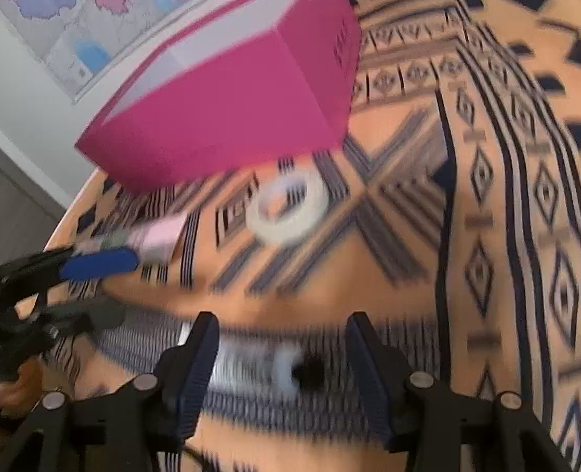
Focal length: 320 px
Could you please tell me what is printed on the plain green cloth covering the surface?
The cloth isn't plain green; it is tan or orange with a dark geometric pattern.
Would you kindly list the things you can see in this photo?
I can see a box, a roll of tape, a small white cylindrical item with a dark end, a pale item at the left, a patterned cloth and parts of a black gripper.
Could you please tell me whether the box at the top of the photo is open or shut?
It looks open.
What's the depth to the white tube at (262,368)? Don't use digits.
one hundred fifty-five millimetres
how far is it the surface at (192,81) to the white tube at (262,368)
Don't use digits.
one hundred ninety-two millimetres
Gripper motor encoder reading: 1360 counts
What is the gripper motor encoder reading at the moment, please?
1360 counts
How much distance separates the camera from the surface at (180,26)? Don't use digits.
four hundred forty-one millimetres
